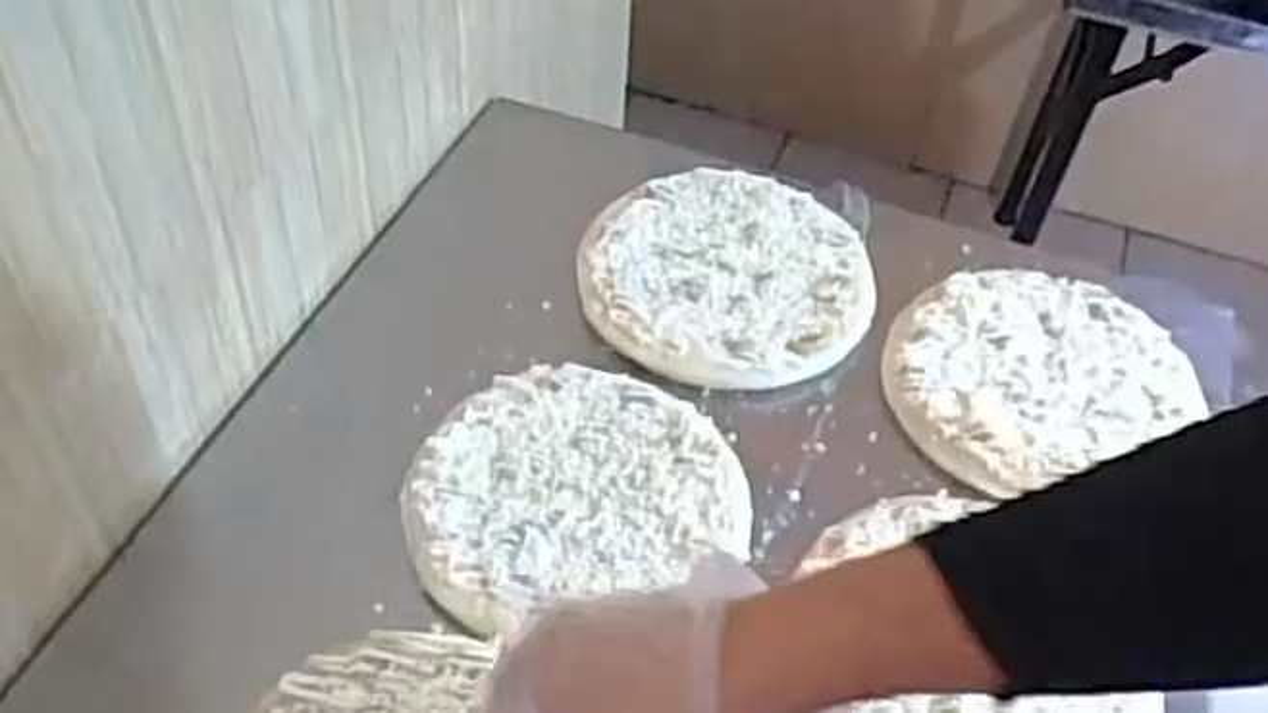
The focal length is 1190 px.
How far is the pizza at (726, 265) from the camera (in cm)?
85.0
